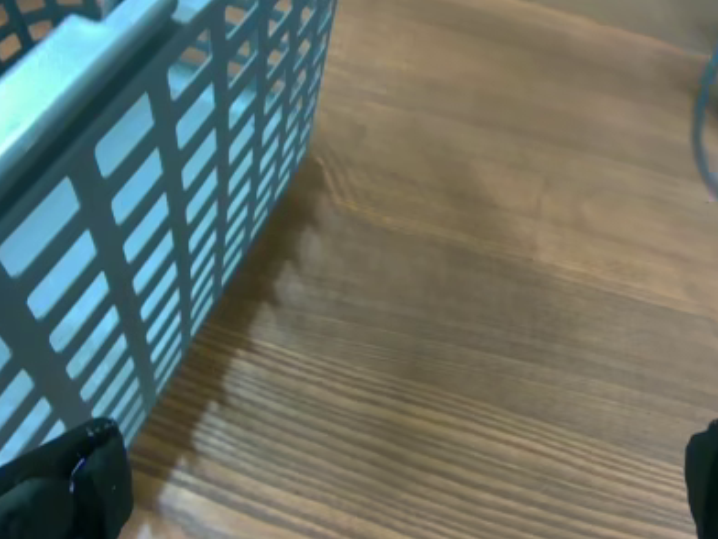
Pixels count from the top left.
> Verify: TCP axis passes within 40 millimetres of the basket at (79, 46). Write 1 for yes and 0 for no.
0
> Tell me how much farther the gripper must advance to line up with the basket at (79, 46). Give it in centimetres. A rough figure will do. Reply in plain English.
The fingertips would come level with the basket at (79, 46) after a forward move of 7 centimetres.
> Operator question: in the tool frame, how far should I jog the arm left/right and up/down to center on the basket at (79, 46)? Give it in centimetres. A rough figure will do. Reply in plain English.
The sideways and vertical offset from the gripper's axis to the basket at (79, 46) is 8 centimetres left and 5 centimetres up.
